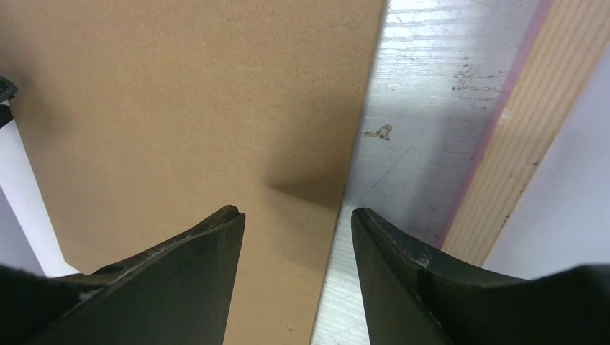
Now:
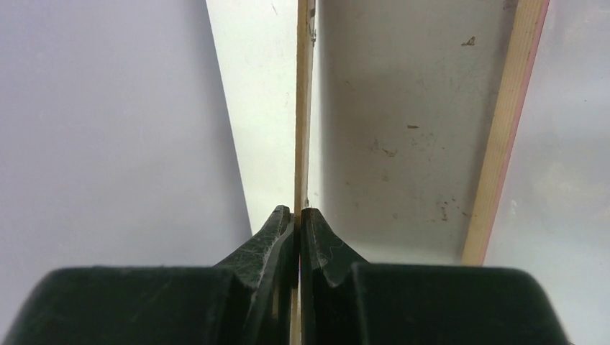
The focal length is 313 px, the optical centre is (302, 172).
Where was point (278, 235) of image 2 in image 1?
on the gripper
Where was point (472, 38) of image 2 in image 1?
[387, 128]
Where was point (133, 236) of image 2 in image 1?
out of view
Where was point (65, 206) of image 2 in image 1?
out of view
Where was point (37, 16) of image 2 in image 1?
out of view
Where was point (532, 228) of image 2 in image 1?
out of view
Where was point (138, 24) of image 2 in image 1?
out of view
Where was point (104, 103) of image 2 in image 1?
out of view
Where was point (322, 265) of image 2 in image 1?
on the gripper
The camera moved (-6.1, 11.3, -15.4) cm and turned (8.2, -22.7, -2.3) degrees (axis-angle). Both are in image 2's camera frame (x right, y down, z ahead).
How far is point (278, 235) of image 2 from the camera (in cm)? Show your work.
Same point in image 1: it moves with the camera, so can't triangulate
Depth by eye ≈ 10.1 cm
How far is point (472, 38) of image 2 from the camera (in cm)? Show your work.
Same point in image 1: (387, 128)
Lens distortion: small
Without the rotation = (387, 128) rotated by (-8.2, 22.7, 2.3) degrees = (545, 176)
Disparity in y = 176 - 38 = 138 px
Pixels from centre = 176 - 172 = 4 px
Depth = (focal length · move down - pixels from centre · move ahead) / disparity = (313 · 11.3 - 4 · (-15.4)) / 138 = (3536.9 - (-61.6)) / 138 = 3598.5 / 138 = 26.1 cm
